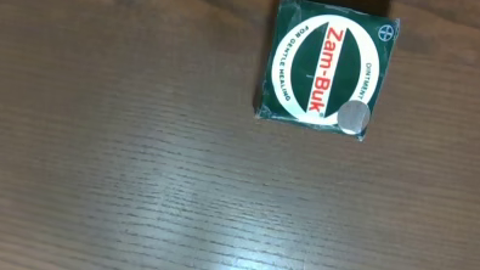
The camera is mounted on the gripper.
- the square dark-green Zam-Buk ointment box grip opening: 0.060 m
